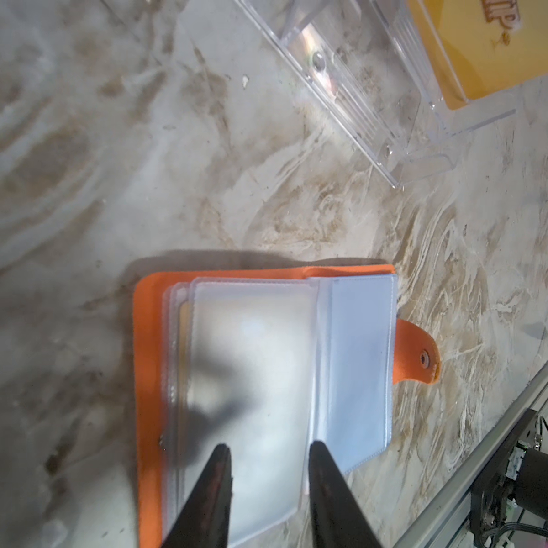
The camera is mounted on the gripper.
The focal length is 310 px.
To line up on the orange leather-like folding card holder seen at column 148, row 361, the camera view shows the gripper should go up.
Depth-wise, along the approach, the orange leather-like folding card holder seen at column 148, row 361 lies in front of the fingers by 15 mm.
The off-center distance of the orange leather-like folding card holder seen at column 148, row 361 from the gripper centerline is 37 mm left.
